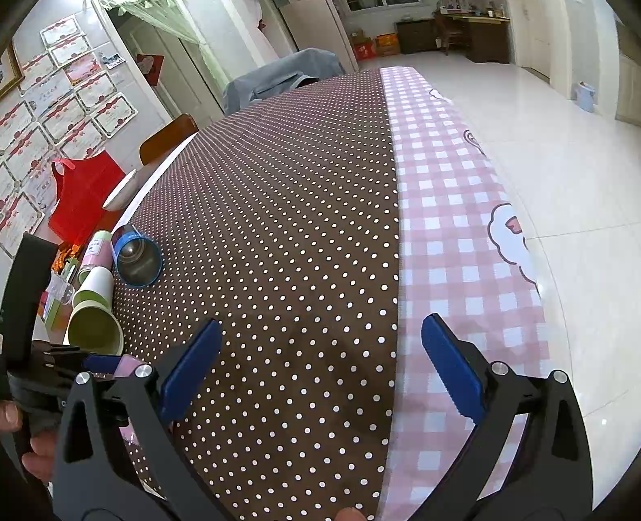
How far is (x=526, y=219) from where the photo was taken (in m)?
0.836

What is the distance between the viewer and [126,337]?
0.240m

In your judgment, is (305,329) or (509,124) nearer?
(305,329)

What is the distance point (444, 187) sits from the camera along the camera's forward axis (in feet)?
0.648

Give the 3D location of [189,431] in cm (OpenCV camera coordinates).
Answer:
(-10.6, 14.1, 14.7)

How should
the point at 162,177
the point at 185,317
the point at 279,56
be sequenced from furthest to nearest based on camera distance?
the point at 279,56, the point at 162,177, the point at 185,317

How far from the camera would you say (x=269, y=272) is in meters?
0.214

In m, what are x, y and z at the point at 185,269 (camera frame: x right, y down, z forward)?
(-0.159, 0.012, 0.266)

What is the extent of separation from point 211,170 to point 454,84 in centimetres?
258.4

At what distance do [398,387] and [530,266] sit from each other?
122 millimetres

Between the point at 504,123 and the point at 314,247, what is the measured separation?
192.1cm

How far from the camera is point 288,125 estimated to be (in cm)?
40.5

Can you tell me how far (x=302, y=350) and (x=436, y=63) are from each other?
3.749 metres

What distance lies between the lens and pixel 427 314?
5.74 inches

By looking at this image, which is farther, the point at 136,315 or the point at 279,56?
the point at 279,56

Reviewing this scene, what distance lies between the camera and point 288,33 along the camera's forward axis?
7.708ft

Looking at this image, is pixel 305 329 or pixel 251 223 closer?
pixel 305 329

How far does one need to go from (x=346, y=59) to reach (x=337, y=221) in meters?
3.812

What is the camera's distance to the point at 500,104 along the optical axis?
1.361 meters

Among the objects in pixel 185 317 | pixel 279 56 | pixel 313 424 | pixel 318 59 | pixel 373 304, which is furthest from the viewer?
pixel 279 56

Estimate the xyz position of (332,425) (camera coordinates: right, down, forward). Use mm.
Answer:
(7, 98, 125)

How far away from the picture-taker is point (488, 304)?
0.131 metres

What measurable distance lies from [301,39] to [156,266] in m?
3.829
